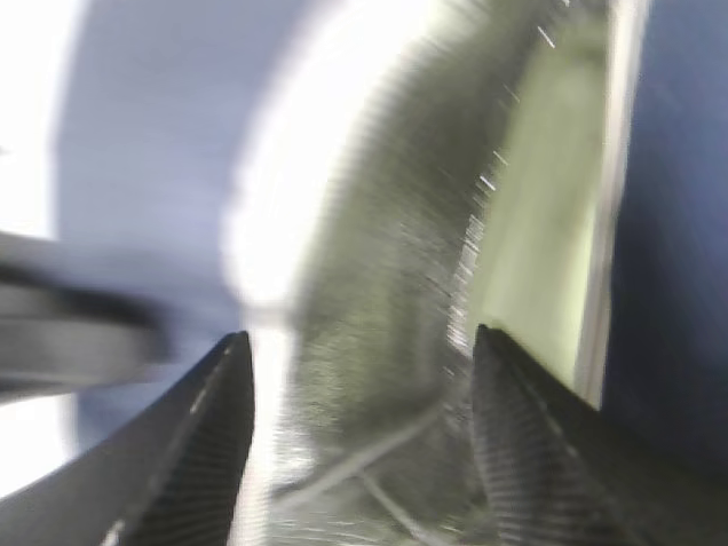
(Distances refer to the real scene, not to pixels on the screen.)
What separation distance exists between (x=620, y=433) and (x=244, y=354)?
0.221 ft

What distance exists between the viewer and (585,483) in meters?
0.069

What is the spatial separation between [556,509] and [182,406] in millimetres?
56

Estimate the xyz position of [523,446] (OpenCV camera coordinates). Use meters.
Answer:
(0.025, 0.028, 0.091)

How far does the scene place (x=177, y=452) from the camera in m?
0.078

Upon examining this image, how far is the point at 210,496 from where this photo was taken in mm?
93

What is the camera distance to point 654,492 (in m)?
0.066

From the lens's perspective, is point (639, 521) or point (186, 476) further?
point (186, 476)

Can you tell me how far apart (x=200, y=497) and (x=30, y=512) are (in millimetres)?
29

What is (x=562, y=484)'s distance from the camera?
7.5cm

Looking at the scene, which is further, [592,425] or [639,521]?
[592,425]

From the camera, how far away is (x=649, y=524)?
59 mm

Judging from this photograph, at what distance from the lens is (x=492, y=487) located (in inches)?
4.26

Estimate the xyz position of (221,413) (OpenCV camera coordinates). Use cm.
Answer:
(-2.4, 2.4, 9.8)

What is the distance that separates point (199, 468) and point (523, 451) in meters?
0.050

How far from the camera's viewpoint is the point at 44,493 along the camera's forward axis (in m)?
0.068

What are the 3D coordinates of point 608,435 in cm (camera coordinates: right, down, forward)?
(3.4, 2.3, 8.0)

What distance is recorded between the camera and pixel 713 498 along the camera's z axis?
0.064m

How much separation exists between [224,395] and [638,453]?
0.212 ft
